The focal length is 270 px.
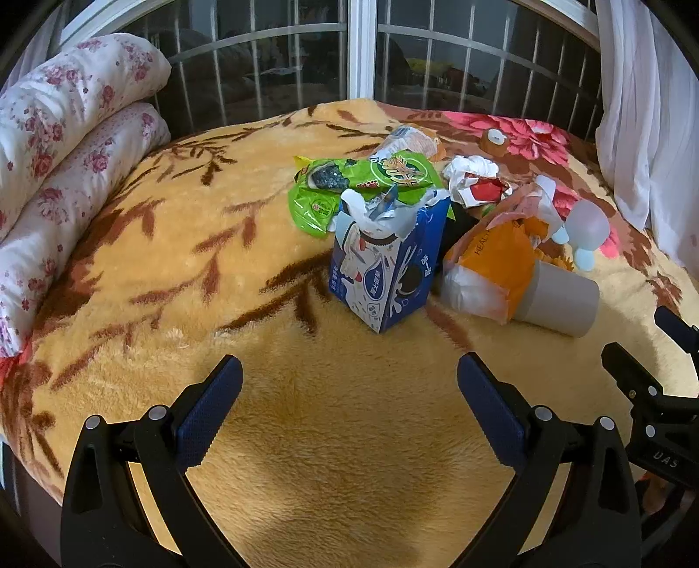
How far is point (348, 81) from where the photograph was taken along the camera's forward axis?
451mm

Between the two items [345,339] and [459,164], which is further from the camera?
[459,164]

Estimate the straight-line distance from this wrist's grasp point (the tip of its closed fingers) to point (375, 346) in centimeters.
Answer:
3.1

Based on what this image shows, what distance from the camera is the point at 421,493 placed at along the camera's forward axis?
95 millimetres

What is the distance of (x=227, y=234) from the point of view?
0.748 ft

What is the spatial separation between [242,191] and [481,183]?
268 mm

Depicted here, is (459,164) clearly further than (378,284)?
Yes

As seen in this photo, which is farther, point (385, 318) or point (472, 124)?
point (472, 124)

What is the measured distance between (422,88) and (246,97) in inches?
18.25

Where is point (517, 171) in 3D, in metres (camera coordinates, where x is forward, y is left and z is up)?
(0.360, -0.281, 0.190)

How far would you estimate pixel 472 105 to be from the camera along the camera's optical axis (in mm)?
575

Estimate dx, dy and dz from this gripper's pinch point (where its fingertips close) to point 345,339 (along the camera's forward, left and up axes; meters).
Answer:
(0.031, 0.003, 0.001)

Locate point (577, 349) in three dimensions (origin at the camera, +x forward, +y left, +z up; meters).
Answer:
(0.153, -0.181, -0.052)

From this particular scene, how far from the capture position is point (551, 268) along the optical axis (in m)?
0.151

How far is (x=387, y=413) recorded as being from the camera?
0.126 m

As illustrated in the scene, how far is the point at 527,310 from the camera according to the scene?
15.6cm

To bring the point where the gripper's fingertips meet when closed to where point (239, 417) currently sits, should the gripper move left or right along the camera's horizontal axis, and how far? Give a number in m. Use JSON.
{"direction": "left", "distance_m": 0.057}

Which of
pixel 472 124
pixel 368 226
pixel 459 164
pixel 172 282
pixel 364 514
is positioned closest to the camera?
pixel 364 514

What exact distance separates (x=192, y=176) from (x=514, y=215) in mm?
367

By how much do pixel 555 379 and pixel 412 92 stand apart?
71.1 centimetres

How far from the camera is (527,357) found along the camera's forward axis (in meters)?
0.147

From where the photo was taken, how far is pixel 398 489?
0.318 ft

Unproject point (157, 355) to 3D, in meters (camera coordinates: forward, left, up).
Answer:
(0.139, 0.127, -0.046)

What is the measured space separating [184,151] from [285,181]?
0.263m

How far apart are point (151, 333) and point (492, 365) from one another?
0.757ft

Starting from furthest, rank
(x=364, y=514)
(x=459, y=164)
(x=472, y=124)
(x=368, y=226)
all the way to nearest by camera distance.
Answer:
(x=472, y=124) → (x=459, y=164) → (x=368, y=226) → (x=364, y=514)

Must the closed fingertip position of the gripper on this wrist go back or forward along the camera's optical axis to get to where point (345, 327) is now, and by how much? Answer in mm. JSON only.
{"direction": "forward", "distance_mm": 38}
